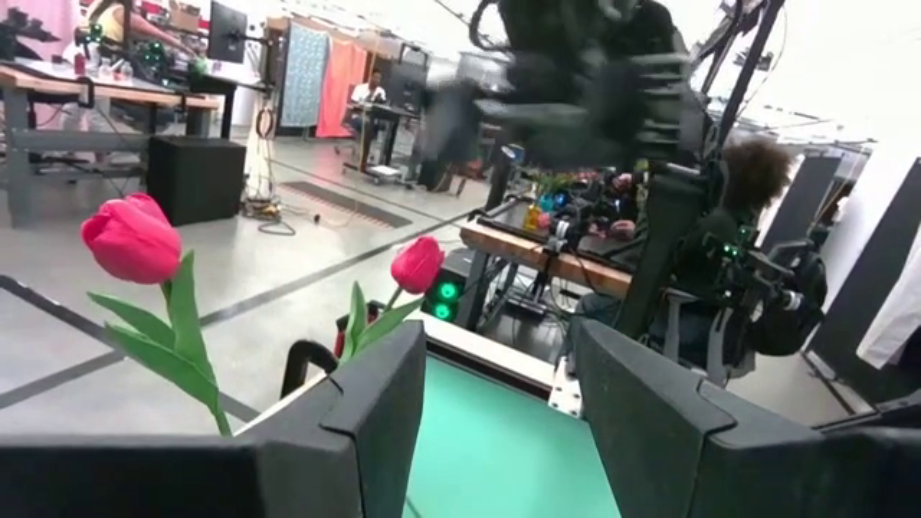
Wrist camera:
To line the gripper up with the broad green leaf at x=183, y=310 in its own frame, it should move 7.4 inches to the left and 2.8 inches down.
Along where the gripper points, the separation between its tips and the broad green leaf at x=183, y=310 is 6.6 inches.
